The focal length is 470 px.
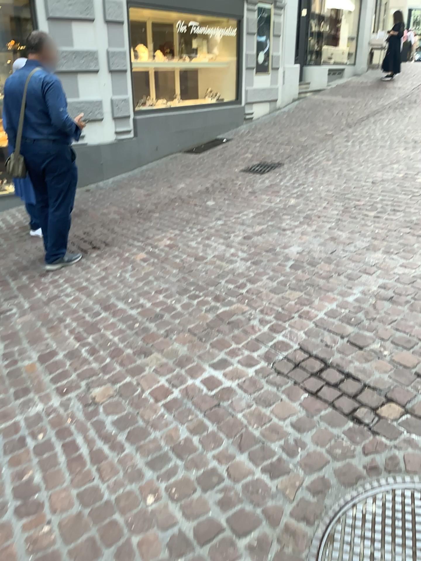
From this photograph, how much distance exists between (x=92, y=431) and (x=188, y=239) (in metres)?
2.29

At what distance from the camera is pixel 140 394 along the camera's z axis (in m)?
2.19

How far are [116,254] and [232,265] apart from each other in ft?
3.65

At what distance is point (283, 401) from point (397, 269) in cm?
145

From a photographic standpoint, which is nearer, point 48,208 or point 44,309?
point 44,309

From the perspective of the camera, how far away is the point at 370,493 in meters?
1.59

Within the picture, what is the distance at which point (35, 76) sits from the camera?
10.6 ft

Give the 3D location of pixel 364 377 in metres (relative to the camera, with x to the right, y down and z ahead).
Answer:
(0.70, 0.47, 2.12)

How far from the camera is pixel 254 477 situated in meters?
1.69

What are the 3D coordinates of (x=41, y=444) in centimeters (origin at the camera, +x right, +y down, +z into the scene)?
(-71, 72, 197)

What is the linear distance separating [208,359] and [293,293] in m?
0.81

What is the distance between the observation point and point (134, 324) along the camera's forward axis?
2.81 meters

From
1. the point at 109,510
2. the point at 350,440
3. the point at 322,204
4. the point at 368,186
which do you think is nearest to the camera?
the point at 109,510

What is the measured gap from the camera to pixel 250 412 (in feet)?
6.58

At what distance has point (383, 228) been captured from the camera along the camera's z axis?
3.74 m

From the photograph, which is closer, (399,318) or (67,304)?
(399,318)

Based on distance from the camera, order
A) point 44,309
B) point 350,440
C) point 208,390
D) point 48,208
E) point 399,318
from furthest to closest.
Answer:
point 48,208 → point 44,309 → point 399,318 → point 208,390 → point 350,440

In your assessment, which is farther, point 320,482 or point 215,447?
point 215,447

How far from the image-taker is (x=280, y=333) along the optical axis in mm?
2537

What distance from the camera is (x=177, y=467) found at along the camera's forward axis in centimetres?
177

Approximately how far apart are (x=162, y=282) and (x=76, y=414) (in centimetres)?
135

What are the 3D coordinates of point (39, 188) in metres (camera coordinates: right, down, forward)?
(-1.30, -0.66, 3.58)

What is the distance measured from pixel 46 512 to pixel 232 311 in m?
1.50
